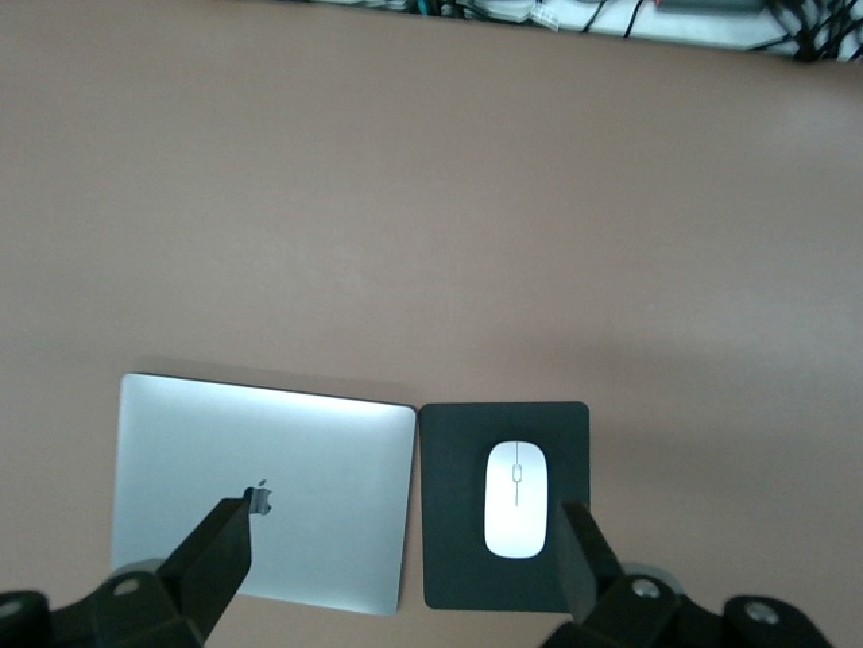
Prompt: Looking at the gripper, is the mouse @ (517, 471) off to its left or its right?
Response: Right

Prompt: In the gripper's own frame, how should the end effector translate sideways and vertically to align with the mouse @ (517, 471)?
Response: Right: 0.086 m, then down: 0.099 m

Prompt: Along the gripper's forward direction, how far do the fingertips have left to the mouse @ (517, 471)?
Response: 0.319 m

